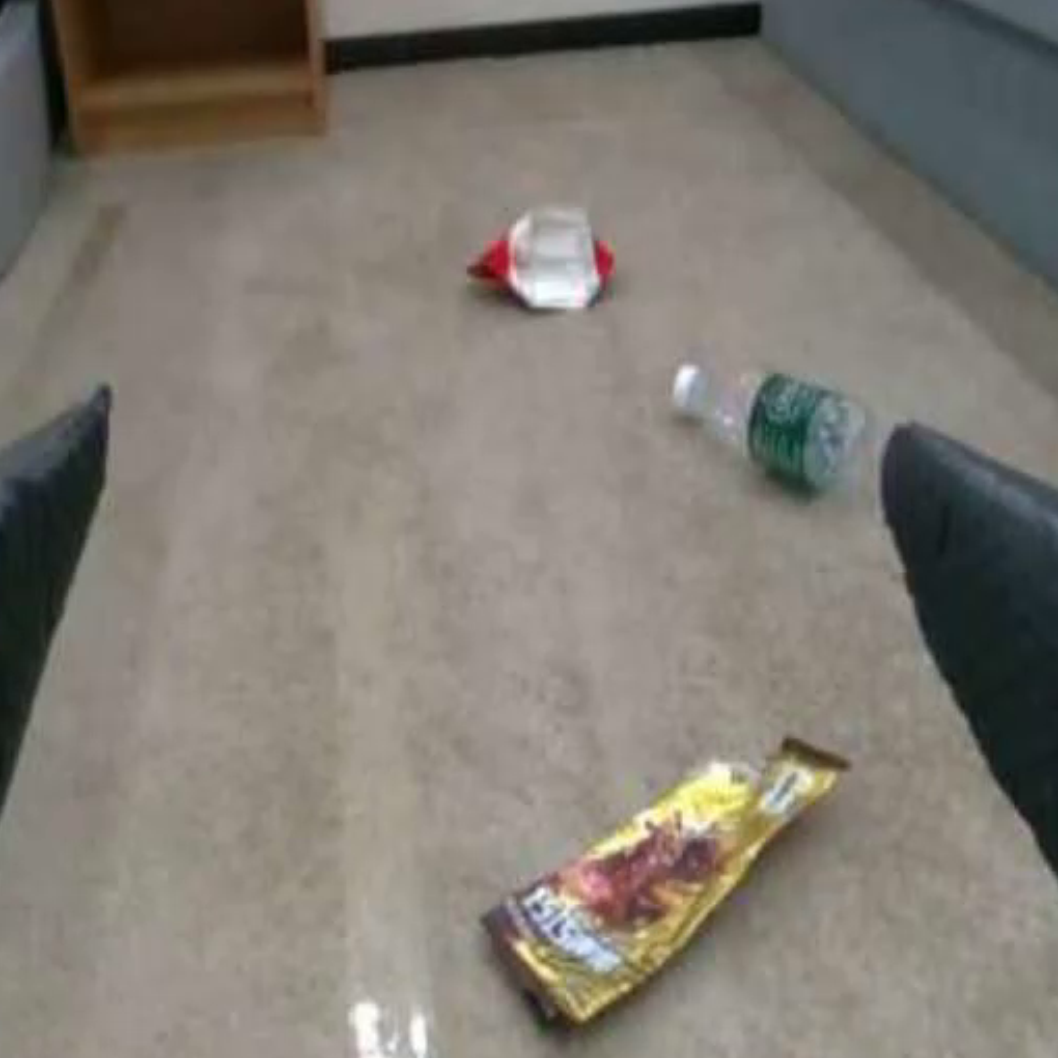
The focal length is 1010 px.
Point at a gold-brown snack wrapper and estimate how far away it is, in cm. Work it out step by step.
Location: (664, 882)
Edge pixels: (521, 979), (841, 764)
Size in pixels = √((841 - 521)² + (979 - 764)²) = 386 px
True size ≈ 20.9 cm
Depth = focal length · true size / size in pixels = 1010 · 20.9 / 386 = 54.7 cm
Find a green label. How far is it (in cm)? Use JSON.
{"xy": [781, 428], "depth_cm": 81.2}
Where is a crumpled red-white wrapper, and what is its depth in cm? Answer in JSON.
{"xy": [546, 260], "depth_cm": 110.6}
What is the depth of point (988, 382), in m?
0.95
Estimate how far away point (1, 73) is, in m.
1.26
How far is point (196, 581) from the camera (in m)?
0.79
